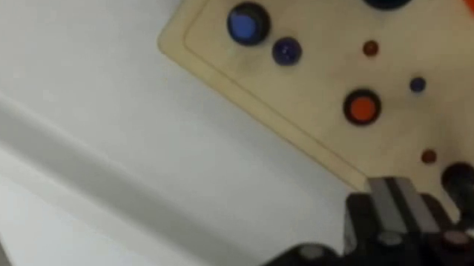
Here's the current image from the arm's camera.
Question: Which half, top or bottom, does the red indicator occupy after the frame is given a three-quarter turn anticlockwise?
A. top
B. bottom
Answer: B.

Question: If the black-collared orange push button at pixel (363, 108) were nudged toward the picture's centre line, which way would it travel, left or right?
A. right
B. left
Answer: B.

